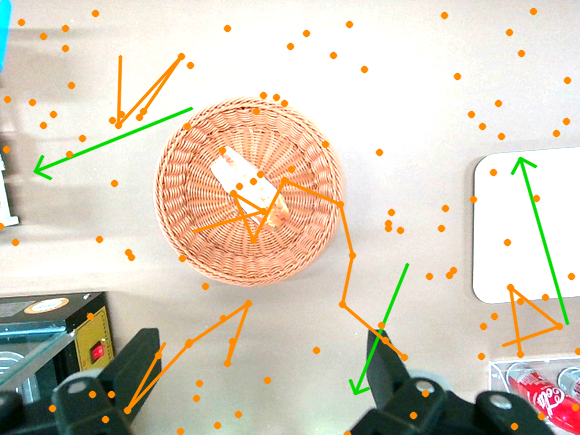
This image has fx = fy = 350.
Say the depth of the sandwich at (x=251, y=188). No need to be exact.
50 centimeters.
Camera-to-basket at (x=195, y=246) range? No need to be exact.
58 centimeters.
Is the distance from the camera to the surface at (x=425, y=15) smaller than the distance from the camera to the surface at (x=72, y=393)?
Nope.
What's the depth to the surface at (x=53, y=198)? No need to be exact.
60 centimeters.
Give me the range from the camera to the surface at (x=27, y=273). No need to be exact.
62 centimeters.
